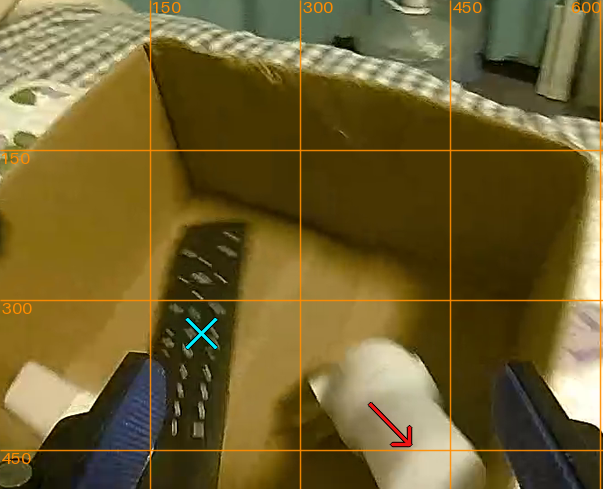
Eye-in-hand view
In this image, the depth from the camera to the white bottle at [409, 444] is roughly 6 in.
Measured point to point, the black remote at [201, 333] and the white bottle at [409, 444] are 6 in apart.
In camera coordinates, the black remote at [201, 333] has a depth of 11 in.
